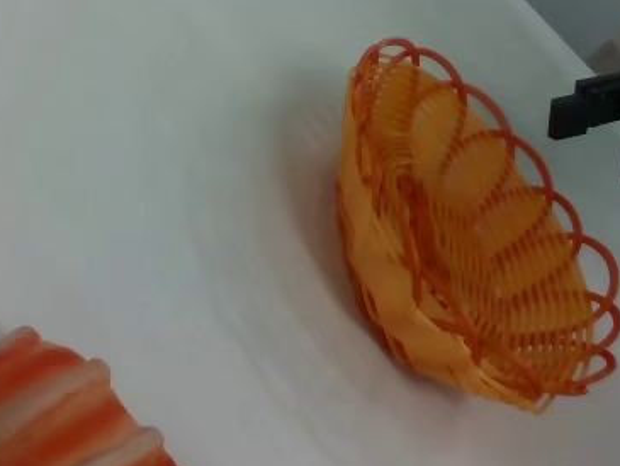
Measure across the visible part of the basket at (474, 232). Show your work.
Real span ≈ 14.1 cm
Opposite edges: (347, 96), (568, 396)
Apparent span = √((568 - 347)² + (396 - 96)²) = 373 px
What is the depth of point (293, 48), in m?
0.51
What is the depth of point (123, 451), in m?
0.23
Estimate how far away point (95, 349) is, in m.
0.30
